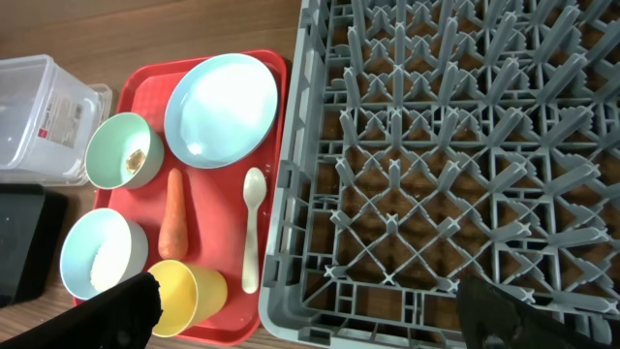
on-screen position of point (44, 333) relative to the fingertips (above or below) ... below
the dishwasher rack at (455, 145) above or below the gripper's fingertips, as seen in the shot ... above
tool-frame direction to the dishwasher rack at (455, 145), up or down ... down
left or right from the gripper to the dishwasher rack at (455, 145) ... right
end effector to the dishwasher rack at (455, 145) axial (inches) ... 11
